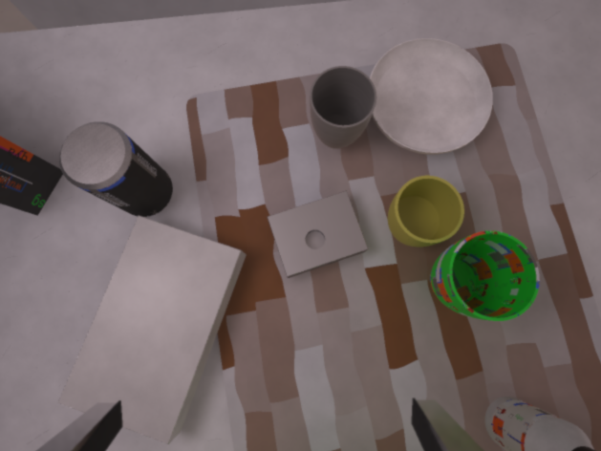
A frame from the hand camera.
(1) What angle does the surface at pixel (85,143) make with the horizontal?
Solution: Approximately 0°
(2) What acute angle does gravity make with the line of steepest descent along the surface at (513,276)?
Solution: Approximately 4°
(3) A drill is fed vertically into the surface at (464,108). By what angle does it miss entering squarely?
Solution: Approximately 0°
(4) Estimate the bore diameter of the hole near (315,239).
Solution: Approximately 1 in
